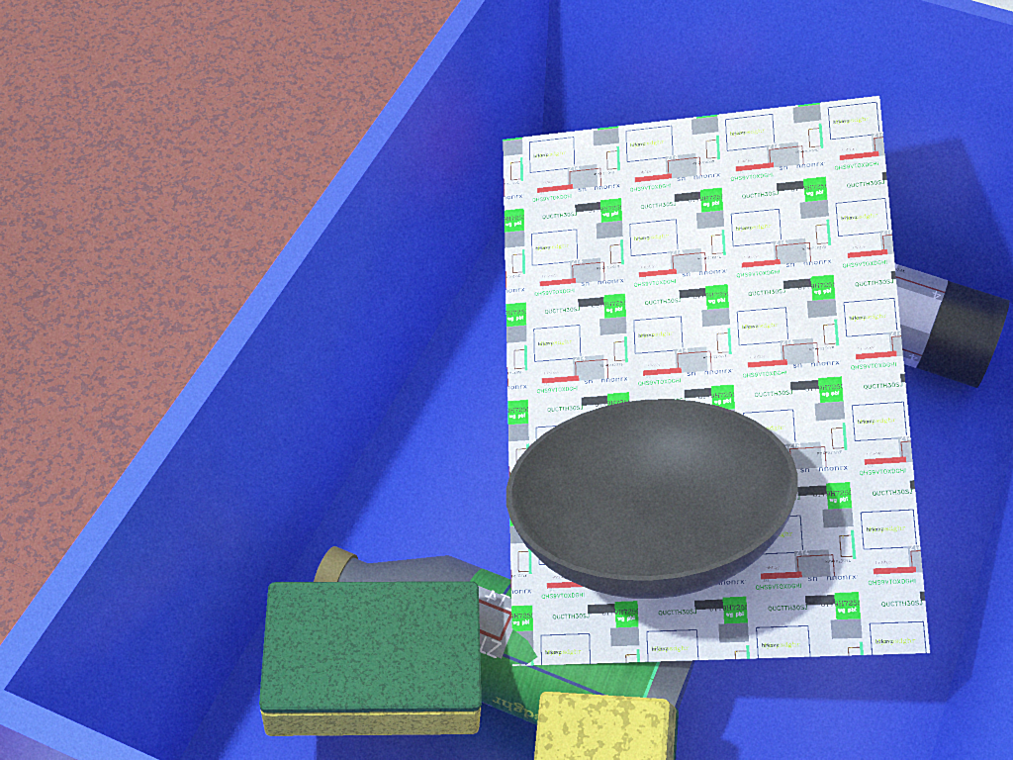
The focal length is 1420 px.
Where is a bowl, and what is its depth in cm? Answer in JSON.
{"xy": [652, 497], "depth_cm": 73.5}
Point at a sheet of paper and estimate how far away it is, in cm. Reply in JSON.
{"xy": [738, 322], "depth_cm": 75.7}
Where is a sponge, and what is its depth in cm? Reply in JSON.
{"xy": [371, 659], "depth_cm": 69.5}
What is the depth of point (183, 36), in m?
2.164
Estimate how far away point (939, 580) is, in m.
0.844
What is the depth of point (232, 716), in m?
0.784
